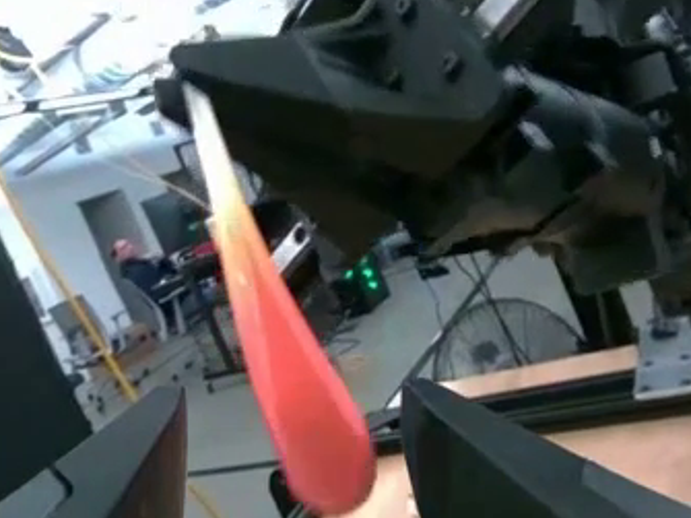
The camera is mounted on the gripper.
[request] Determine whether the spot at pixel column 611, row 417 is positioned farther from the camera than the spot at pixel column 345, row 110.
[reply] Yep
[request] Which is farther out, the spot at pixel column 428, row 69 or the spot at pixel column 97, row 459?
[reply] the spot at pixel column 428, row 69
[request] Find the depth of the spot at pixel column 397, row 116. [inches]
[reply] It's about 6.8 inches away.
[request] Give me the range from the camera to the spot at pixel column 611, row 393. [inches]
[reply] I'd say 27.1 inches.
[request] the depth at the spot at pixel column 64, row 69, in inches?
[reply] Around 174.9 inches.
